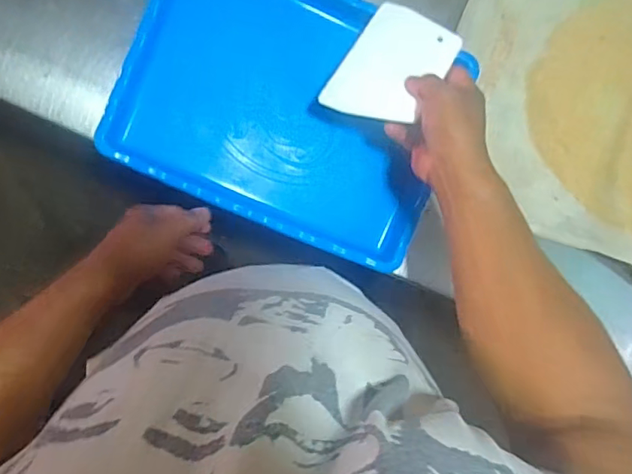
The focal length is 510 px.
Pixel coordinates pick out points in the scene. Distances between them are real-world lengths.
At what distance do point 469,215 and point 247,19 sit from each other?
0.34m

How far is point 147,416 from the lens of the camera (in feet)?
0.84

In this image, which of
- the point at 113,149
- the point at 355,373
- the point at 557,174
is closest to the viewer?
the point at 355,373

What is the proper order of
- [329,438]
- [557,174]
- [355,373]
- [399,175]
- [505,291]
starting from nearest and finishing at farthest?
[329,438] → [355,373] → [505,291] → [399,175] → [557,174]

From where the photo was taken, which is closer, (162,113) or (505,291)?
(505,291)

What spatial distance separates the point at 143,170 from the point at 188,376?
1.126ft

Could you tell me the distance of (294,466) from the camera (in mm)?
254

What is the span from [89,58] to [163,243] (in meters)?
0.25

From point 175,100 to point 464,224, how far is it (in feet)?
1.14

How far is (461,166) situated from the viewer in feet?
1.55

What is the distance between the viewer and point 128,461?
227 mm

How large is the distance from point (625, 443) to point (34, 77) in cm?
64.5

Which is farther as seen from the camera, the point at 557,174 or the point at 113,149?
the point at 557,174

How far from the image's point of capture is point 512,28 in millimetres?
668

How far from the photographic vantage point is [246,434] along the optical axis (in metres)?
0.25

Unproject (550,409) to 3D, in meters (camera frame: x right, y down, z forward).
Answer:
(0.172, 0.126, 0.394)

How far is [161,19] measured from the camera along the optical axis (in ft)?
1.83

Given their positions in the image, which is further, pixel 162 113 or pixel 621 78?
pixel 621 78

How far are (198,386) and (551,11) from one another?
0.65 m

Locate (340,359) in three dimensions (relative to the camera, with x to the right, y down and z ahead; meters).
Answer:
(0.016, 0.081, 0.346)

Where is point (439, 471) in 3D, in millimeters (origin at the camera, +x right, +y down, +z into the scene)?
(55, 105, 237)

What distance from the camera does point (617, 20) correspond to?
691 mm

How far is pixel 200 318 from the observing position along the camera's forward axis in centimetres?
35.5
